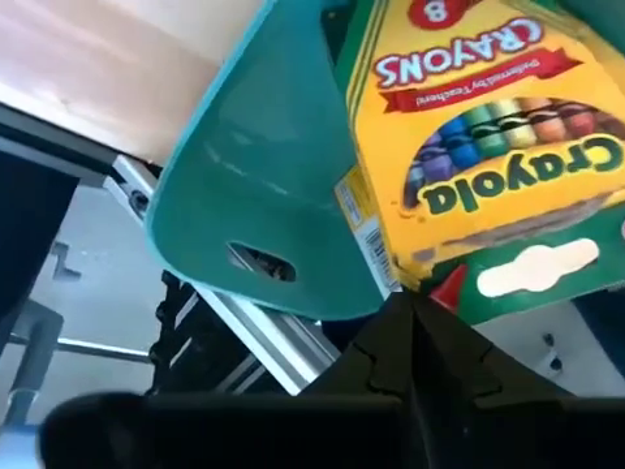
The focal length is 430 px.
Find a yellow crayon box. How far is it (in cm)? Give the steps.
Location: (505, 141)
Opposite edges: (358, 152), (601, 65)
Span in pixels = √((601 − 358)² + (152 − 65)²) = 258 px
True span ≈ 7.1 cm
Distance = focal length × true span ÷ span in pixels = 430 × 7.1 ÷ 258 = 11.8 cm
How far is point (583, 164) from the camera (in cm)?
10.6
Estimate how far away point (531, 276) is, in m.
0.11
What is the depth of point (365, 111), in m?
0.12
